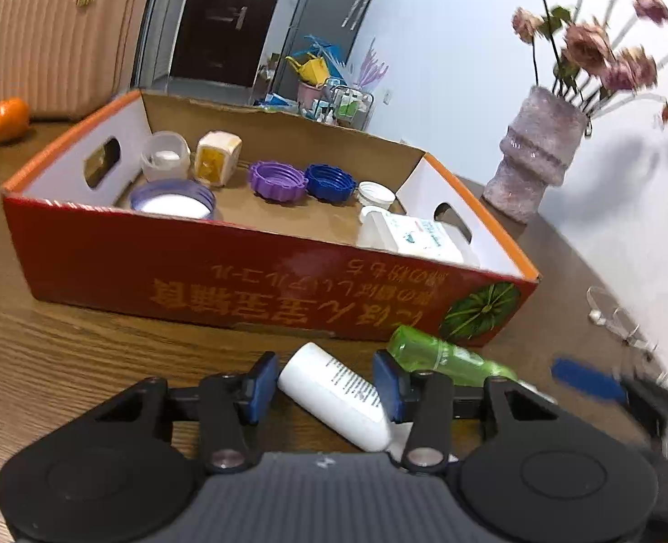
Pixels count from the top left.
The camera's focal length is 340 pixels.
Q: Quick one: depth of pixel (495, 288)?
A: ~7.6 inches
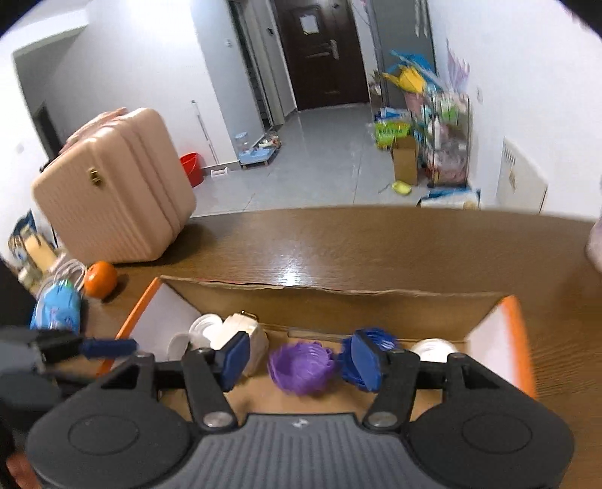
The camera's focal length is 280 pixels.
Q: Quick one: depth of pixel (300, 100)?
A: ~152.6 inches
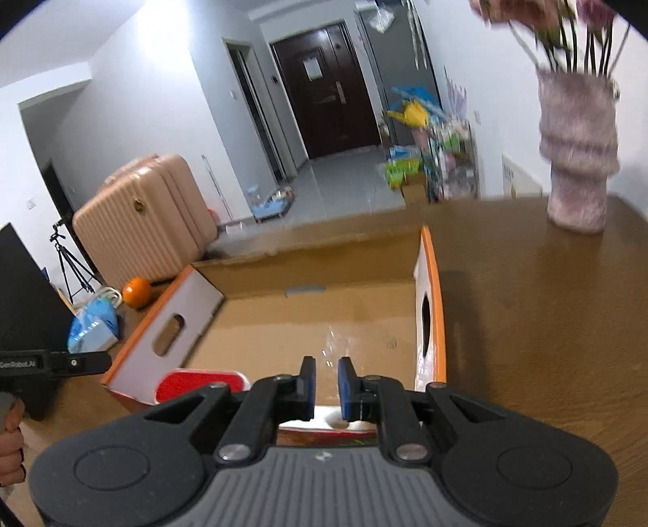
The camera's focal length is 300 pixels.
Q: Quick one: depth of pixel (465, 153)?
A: ~63.3 inches
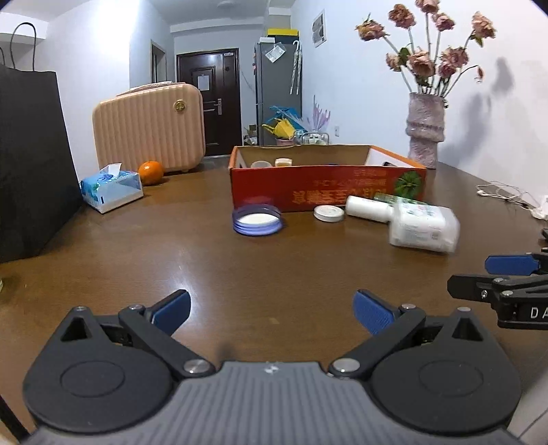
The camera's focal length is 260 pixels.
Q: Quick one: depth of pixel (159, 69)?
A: ~126.6 inches
